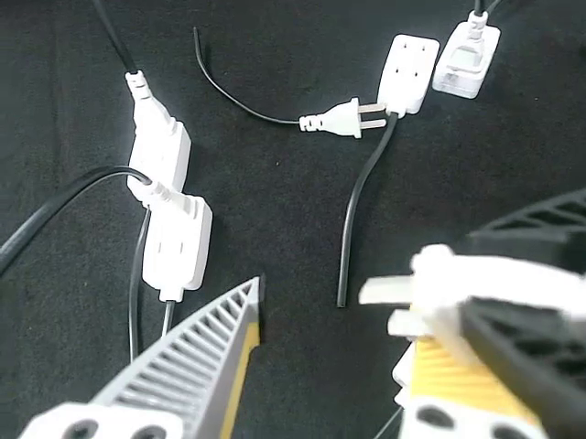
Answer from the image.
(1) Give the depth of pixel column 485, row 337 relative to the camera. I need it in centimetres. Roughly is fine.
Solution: 8 centimetres
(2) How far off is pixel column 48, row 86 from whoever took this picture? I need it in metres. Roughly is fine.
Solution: 0.33 metres
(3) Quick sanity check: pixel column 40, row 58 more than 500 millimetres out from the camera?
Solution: nope
